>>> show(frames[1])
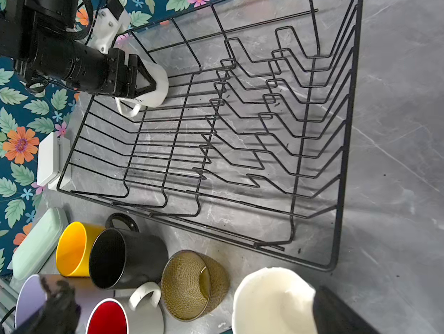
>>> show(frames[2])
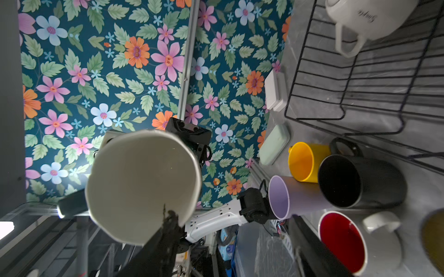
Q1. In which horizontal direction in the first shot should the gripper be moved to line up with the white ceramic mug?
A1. left

